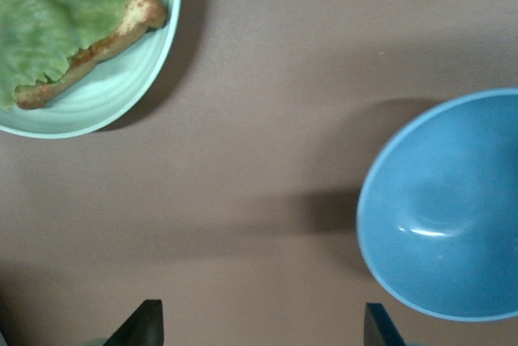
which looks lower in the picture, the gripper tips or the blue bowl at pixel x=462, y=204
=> The gripper tips.
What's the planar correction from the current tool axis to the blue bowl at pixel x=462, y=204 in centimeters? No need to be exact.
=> Right by 13 centimetres, up by 5 centimetres.
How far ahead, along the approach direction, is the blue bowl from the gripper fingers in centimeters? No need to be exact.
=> Approx. 7 centimetres.
